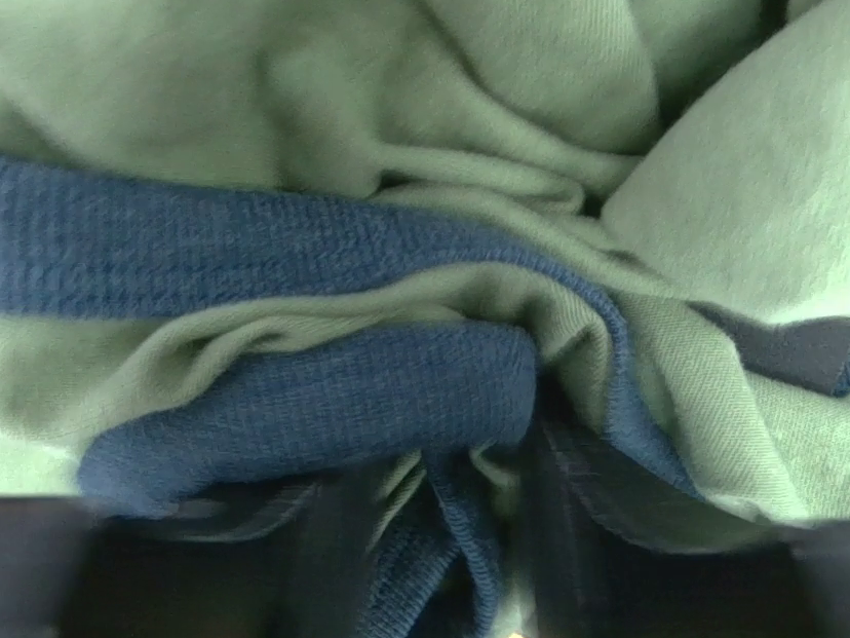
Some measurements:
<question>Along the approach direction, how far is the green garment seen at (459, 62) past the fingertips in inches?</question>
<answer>roughly 0.4 in</answer>
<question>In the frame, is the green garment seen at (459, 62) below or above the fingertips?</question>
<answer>above</answer>
